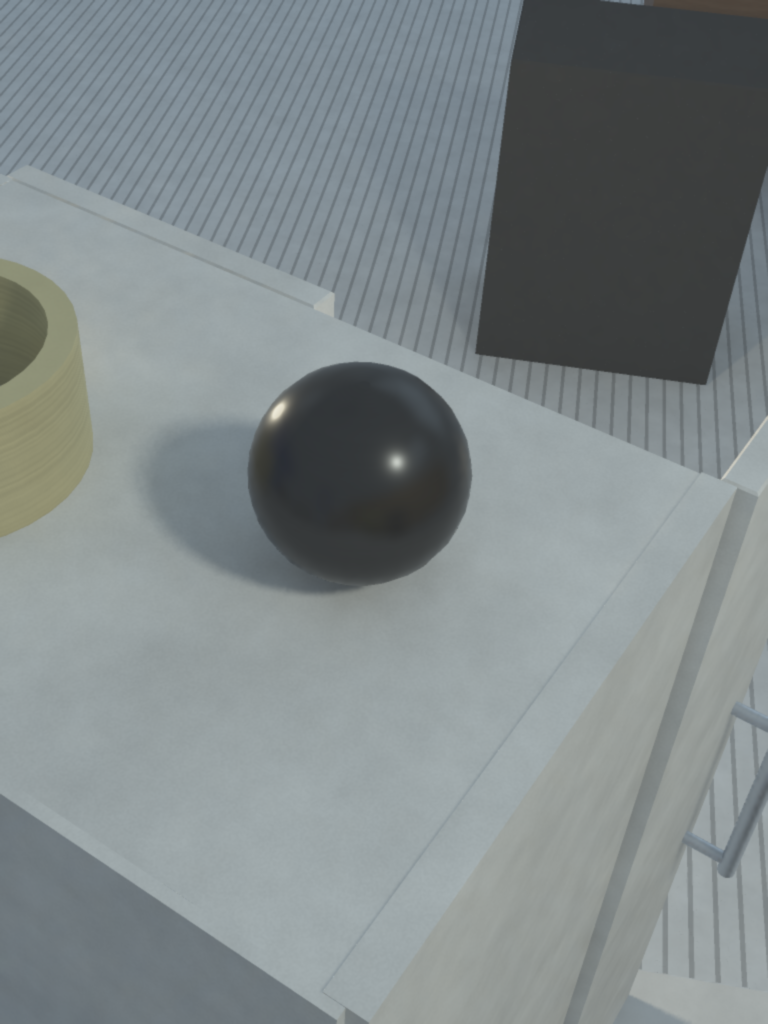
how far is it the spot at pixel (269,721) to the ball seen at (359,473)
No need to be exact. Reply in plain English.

Straight-line distance, the spot at pixel (269,721) to the ball seen at (359,473): 0.07 metres.

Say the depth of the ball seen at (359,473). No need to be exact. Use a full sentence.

The camera's distance to the ball seen at (359,473) comes out to 0.35 metres.

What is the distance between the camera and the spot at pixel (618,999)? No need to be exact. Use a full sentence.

The camera's distance to the spot at pixel (618,999) comes out to 0.90 metres.

